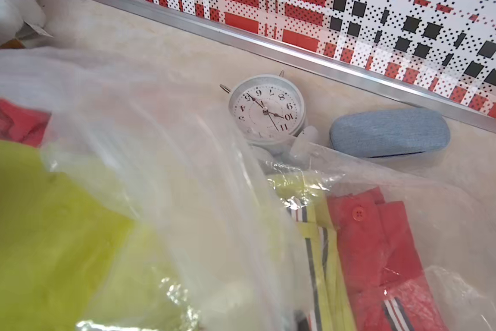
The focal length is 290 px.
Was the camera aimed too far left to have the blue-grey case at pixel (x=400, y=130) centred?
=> yes
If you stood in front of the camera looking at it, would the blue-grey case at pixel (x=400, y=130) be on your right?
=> no
